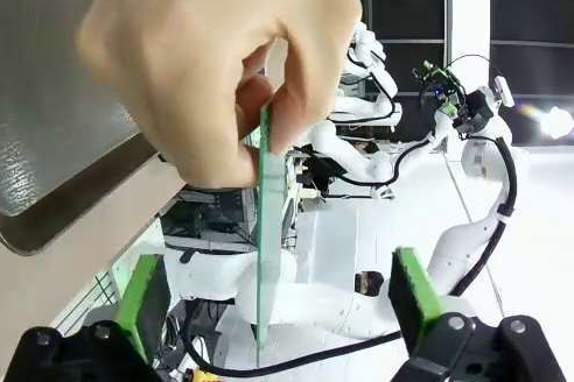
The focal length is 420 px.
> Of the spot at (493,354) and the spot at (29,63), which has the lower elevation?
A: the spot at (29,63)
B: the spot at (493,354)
A
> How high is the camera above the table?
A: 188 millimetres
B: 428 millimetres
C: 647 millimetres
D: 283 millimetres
B
